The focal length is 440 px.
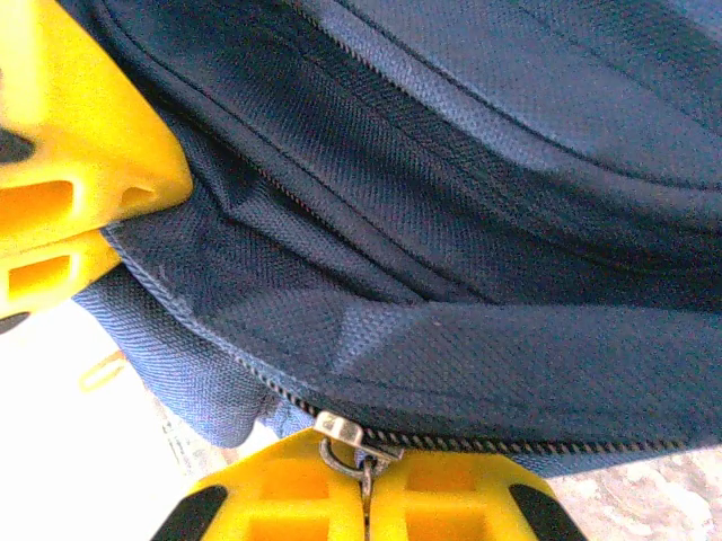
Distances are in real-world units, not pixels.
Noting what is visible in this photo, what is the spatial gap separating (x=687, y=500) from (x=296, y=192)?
0.145 m

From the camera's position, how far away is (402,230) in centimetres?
10.1

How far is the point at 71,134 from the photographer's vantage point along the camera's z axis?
0.057 metres

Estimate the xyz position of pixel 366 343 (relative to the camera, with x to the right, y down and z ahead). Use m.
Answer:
(0.001, 0.011, 0.067)

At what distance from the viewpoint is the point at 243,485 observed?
0.064m

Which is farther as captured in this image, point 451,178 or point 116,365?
point 116,365

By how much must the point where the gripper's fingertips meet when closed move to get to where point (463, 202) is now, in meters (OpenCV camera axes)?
(0.023, -0.052, 0.012)

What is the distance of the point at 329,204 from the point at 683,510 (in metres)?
0.138

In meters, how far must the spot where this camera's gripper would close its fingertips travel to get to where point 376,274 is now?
0.035

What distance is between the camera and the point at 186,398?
10.0 cm

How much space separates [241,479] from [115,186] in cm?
4.9

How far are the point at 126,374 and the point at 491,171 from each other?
136mm

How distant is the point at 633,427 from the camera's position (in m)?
0.062

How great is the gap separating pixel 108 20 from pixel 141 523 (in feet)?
0.531

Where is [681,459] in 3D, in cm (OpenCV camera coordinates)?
(9.7, 5.7, 13.3)

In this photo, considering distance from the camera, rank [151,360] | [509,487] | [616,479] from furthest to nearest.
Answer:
[616,479] → [151,360] → [509,487]

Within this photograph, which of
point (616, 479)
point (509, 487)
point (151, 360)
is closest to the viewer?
point (509, 487)

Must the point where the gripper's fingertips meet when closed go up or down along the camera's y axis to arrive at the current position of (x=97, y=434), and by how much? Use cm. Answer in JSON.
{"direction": "down", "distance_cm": 2.8}

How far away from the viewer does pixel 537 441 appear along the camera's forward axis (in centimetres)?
6.2

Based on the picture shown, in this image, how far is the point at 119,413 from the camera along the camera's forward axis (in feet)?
0.498

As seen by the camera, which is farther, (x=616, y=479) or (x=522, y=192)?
(x=616, y=479)

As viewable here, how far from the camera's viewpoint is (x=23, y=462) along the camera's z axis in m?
0.172

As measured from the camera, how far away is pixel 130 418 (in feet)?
0.493

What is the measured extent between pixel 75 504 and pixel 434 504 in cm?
16.8

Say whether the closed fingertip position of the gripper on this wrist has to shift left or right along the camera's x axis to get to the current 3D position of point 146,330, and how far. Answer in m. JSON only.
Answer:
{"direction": "left", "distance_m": 0.046}

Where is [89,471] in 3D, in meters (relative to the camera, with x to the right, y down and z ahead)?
(-0.104, 0.077, 0.166)
